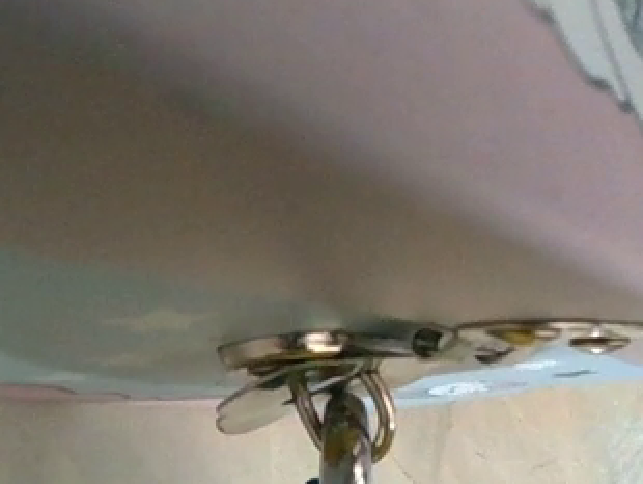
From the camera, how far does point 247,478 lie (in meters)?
0.12

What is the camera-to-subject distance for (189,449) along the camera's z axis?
0.11 m

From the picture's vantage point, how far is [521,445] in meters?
0.21

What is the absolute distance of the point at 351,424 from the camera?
3.13 inches

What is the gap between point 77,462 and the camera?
99 millimetres

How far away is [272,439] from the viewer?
0.13 m

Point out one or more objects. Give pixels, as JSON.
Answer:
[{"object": "metal hasp", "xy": [361, 347]}]

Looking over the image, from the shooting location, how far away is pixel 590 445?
24.8 centimetres

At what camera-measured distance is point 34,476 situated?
94 mm
